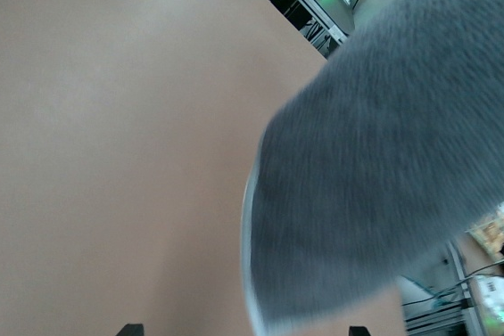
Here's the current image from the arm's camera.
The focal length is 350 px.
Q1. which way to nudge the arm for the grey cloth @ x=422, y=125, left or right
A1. right

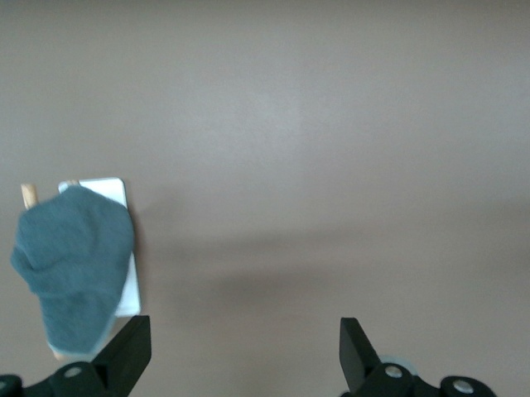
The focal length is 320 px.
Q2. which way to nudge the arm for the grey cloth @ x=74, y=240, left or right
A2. left

